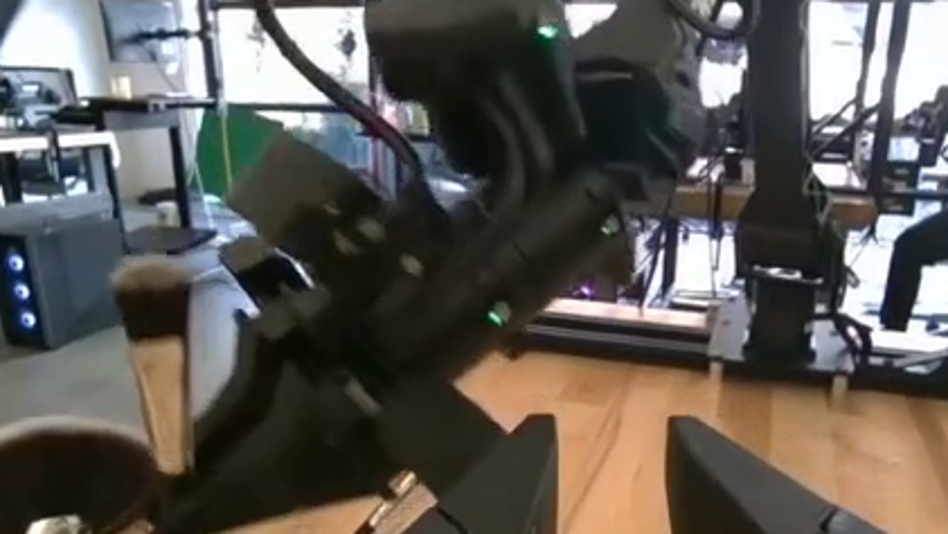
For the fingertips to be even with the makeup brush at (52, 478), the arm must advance 12.6cm.
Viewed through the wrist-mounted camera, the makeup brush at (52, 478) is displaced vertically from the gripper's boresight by 8.4cm down.
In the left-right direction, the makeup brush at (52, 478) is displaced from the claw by 18.8cm left.
